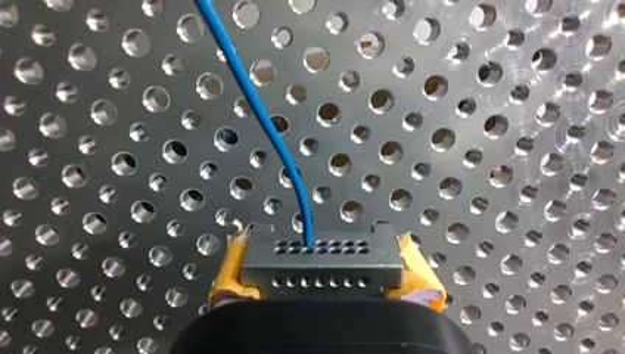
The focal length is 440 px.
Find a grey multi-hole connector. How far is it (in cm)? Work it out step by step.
Position in the image: (350, 267)
Opposite edges: (242, 265), (401, 261)
Apparent size = sqrt((401 - 242)^2 + (265 - 261)^2) = 159 px
Actual size: about 4.1 cm
Depth = focal length * actual size / apparent size = 440 * 4.1 / 159 = 11.3 cm
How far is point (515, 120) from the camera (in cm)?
16.9
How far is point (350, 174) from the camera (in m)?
0.174
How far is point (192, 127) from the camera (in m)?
0.167
